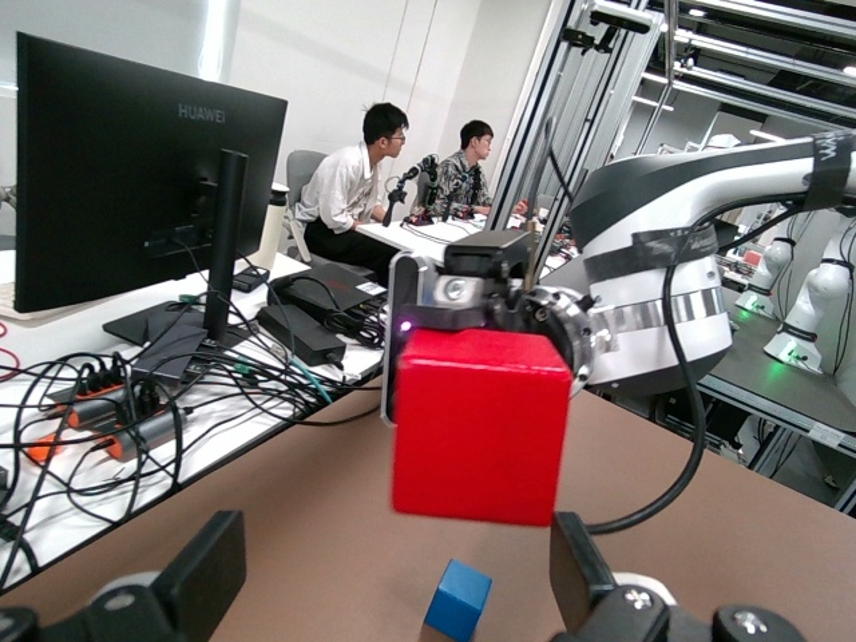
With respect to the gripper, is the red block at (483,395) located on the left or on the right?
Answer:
right
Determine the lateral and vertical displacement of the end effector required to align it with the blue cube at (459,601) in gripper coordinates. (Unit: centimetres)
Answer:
right by 3.6 cm, down by 23.8 cm
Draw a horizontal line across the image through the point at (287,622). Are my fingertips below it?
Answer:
no
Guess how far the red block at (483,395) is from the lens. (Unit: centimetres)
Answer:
19.4 cm
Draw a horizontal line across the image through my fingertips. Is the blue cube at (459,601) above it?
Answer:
no
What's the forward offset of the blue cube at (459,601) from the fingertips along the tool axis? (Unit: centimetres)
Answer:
32.5 cm
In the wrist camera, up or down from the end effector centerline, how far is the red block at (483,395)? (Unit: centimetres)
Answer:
up by 3.4 cm
